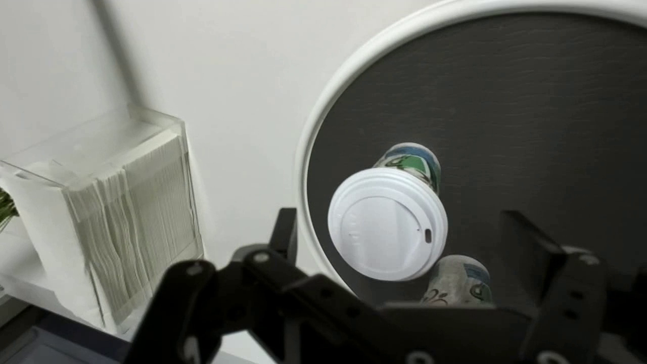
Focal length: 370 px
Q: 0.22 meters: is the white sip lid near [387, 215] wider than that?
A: No
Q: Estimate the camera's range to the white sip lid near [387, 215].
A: 26.6 centimeters
